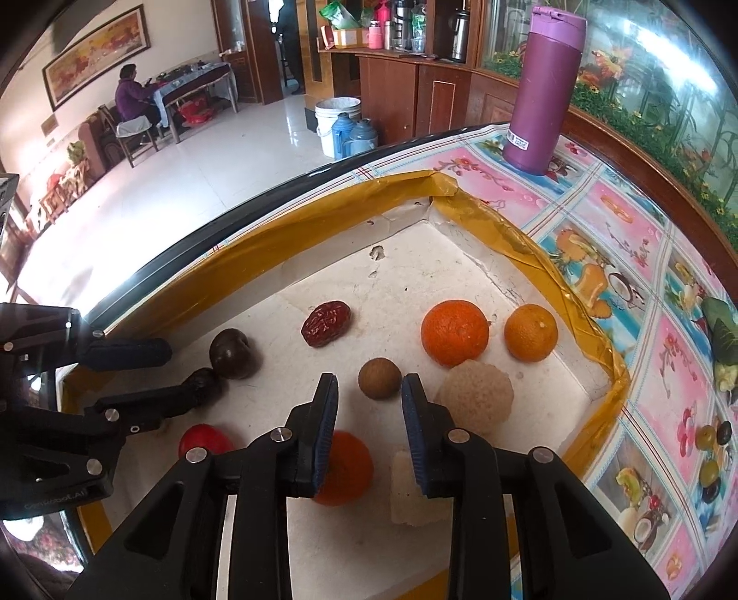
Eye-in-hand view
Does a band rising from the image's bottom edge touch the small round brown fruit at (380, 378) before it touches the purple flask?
yes
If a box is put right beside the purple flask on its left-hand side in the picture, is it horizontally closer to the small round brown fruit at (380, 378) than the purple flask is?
yes
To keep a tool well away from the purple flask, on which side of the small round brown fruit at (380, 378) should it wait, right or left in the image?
left
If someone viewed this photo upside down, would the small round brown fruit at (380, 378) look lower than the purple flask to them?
no
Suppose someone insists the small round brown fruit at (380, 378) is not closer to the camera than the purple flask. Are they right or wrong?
wrong
